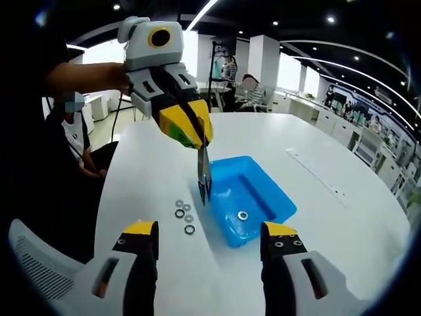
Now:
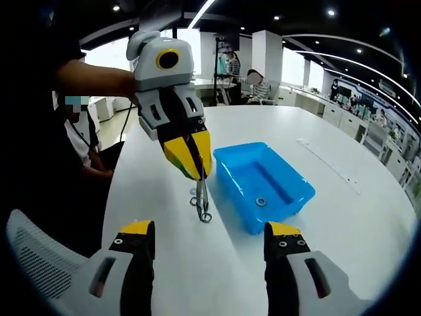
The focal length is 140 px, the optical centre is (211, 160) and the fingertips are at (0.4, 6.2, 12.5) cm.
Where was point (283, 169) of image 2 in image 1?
[266, 184]
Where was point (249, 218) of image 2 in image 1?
[230, 231]
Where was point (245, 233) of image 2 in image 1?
[225, 246]
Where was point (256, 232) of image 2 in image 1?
[236, 245]
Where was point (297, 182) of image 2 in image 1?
[279, 197]
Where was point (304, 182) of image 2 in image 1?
[286, 198]
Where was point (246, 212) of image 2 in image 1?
[227, 226]
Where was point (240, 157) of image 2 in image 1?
[226, 170]
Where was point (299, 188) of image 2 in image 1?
[281, 204]
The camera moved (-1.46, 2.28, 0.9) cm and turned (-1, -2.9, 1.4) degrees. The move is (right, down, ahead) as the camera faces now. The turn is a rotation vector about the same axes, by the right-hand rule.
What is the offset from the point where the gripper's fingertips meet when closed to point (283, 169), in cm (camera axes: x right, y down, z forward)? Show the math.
Same point in image 1: (266, 184)
Lens distortion: small
Without the rotation = (266, 184) rotated by (1, 2.9, -1.4) degrees = (275, 181)
Parallax in y = 181 - 169 = 12 px
Pixels from centre = 181 - 160 = 21 px
Depth = (focal length * move down - pixels from centre * move ahead) / parallax = (140 * 2.28 - 21 * 0.9) / 12 = (319.2 - 18.9) / 12 = 300.3 / 12 = 25.0 cm
Right of the camera ≈ 14.3 cm
Down from the camera ≈ 1.7 cm
From the fingertips = (right, down, depth) - fingertips = (14.3, 1.7, 25.0) - (0.4, 6.2, 12.5) = (13.9, -4.5, 12.5) cm
Between the fingers? no
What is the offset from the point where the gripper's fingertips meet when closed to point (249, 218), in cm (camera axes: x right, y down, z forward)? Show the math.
Same point in image 1: (230, 231)
Lens distortion: too large to triangulate
Depth ≈ 17.0 cm
Right of the camera ≈ 5.1 cm
Down from the camera ≈ 7.6 cm
From the fingertips = (right, down, depth) - fingertips = (5.1, 7.6, 17.0) - (0.4, 6.2, 12.5) = (4.7, 1.4, 4.5) cm
Between the fingers? no
